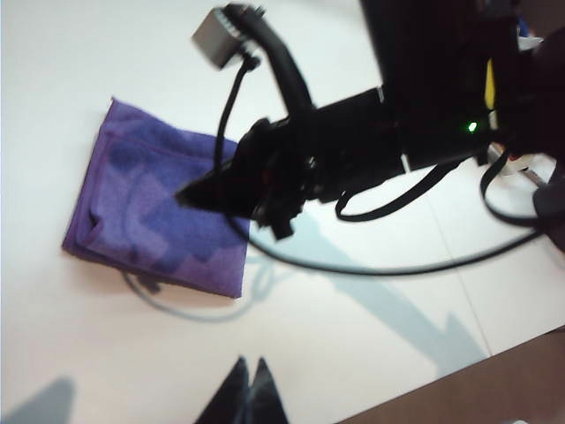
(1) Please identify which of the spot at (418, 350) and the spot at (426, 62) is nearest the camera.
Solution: the spot at (426, 62)
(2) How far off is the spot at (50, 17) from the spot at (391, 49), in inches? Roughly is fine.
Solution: about 14 inches
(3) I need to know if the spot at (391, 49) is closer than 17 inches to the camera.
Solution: yep
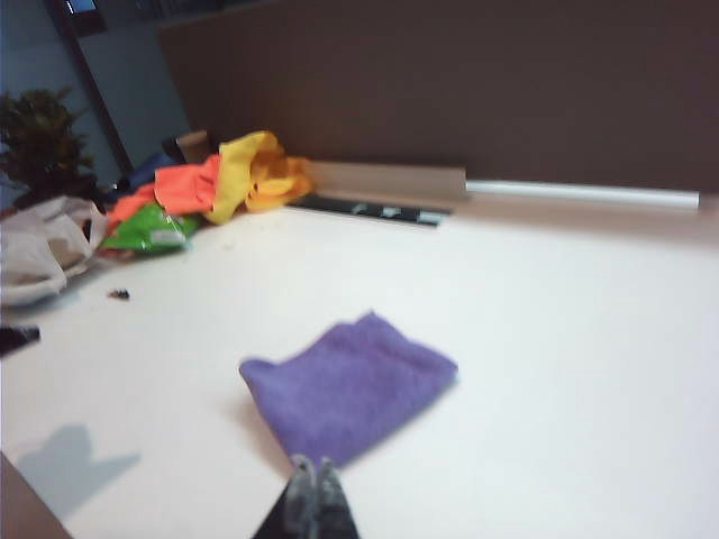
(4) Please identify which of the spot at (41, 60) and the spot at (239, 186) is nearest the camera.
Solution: the spot at (239, 186)
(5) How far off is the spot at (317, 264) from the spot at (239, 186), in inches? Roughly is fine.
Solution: about 13 inches
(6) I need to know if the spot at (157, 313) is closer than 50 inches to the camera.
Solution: yep
